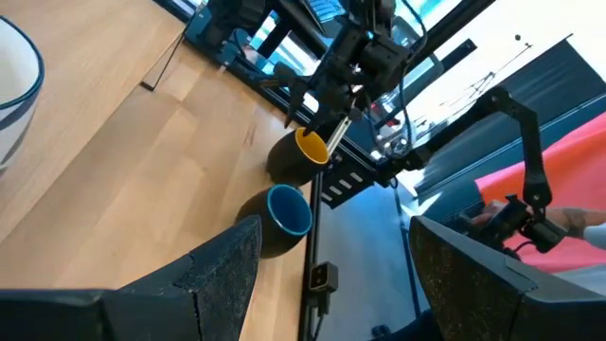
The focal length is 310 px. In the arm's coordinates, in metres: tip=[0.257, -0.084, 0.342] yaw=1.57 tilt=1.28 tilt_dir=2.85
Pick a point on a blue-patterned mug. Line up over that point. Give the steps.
Blue-patterned mug: at (22, 66)
Where the gripper would land: below the image
Gap right in the image ~ -0.134 m
Gap up in the image ~ 0.093 m
Image right, in the arm's axes = (cos(yaw), sin(yaw)) = (cos(1.57), sin(1.57)) = (0.001, 1.000)
Image up, in the arm's axes = (-sin(yaw), cos(yaw)) = (-1.000, 0.001)
Move = gap right * image right + gap up * image up = -0.134 * (0.001, 1.000) + 0.093 * (-1.000, 0.001) = (-0.093, -0.134) m
Goal = tip + move = (0.257, -0.084) + (-0.093, -0.134) = (0.164, -0.218) m
Length of the move = sqrt((-0.093)**2 + (-0.134)**2) = 0.163 m
Lined up already (within 0.02 m)? 0.163 >= 0.02, so no
